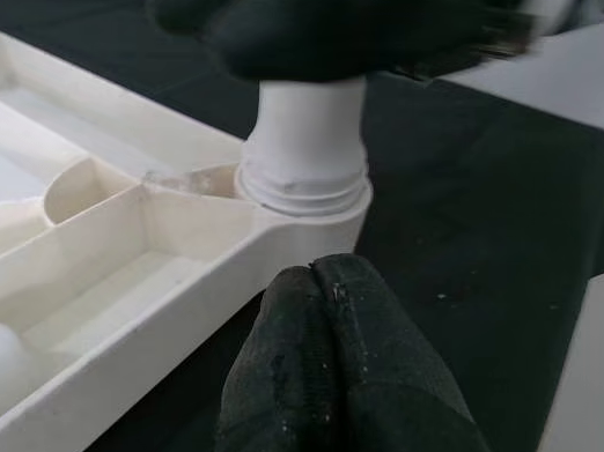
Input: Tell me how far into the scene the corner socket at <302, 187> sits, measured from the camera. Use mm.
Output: ~167 mm
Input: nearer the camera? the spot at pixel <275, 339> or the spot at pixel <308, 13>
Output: The spot at pixel <275, 339>
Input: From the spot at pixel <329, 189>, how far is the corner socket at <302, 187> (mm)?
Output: ~9 mm
